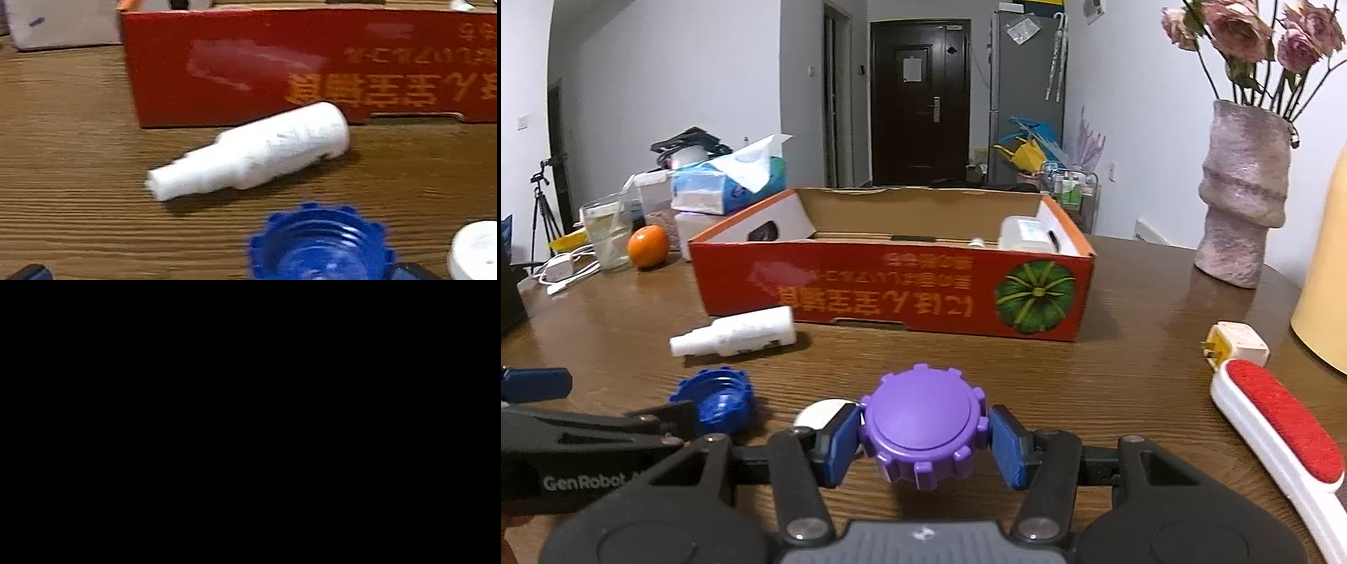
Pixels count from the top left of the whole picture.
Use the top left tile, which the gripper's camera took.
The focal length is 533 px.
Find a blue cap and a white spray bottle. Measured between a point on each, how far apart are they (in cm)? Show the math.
Blue cap: at (319, 268), depth ≈ 20.4 cm
White spray bottle: at (252, 151), depth ≈ 24.3 cm
Offset in the image plane ≈ 5.2 cm
Depth offset = 24.3 − 20.4 = 3.9 cm
Straight-line distance = √(offset in the image plane² + depth offset²) = √(5.2² + 3.9²) = 6.5 cm
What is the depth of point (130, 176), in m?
0.273
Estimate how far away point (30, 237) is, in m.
0.235
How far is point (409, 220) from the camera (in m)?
0.230
